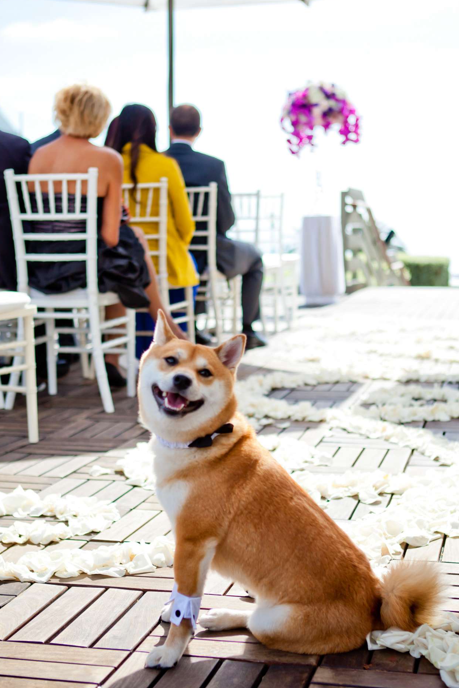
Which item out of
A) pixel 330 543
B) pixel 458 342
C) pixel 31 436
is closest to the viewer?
pixel 330 543

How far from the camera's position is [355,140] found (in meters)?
8.25

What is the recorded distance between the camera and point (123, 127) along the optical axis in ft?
16.0

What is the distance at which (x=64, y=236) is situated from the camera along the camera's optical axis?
401cm

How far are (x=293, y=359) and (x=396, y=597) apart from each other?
384 cm

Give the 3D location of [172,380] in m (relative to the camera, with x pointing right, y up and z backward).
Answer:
(-0.12, -0.08, -1.62)

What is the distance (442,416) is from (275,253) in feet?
12.4

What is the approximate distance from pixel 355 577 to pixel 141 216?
361 centimetres

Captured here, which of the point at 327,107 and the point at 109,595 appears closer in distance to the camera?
the point at 109,595

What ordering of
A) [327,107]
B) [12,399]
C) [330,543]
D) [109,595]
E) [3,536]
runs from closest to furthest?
1. [330,543]
2. [109,595]
3. [3,536]
4. [12,399]
5. [327,107]

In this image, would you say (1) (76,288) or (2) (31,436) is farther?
(1) (76,288)

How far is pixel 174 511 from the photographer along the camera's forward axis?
171 cm

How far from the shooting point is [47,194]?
427cm

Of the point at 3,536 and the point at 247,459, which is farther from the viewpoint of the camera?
the point at 3,536

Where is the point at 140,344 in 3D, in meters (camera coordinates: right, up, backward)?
(-0.60, 0.00, -5.22)

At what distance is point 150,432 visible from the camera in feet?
12.3

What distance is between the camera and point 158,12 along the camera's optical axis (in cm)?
722

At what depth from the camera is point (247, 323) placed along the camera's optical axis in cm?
637

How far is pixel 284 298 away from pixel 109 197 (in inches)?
131

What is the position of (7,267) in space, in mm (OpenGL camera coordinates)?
(-1276, 437, -4415)

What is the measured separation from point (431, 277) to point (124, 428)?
11.5 m

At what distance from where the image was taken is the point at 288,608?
164 cm

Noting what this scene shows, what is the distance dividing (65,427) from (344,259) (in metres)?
7.44
